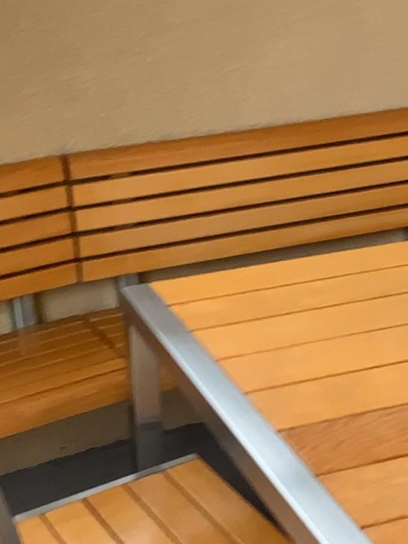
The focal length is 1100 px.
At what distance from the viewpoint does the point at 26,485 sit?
8.59ft

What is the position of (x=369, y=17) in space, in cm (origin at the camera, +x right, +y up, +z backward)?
(42, 64, -276)

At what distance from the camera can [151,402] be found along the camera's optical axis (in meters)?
1.94

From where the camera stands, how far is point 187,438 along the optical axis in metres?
2.58

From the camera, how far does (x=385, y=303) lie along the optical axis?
1.80 metres

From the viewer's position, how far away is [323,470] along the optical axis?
1.32 m

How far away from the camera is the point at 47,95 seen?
8.26 ft

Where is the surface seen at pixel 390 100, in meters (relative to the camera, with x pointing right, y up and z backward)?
(0.49, 0.45, -2.87)

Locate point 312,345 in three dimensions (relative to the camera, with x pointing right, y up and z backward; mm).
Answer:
(162, -109, -1647)

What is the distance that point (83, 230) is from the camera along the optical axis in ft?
8.43

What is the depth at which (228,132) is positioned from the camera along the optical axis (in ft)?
8.91

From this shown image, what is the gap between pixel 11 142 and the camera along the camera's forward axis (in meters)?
2.52
